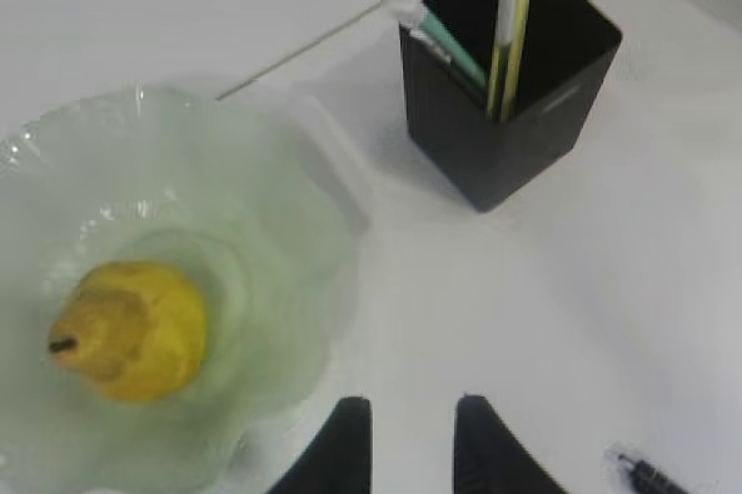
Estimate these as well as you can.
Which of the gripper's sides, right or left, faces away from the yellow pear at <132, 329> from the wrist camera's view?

right

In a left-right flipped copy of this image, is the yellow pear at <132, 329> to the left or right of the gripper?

right

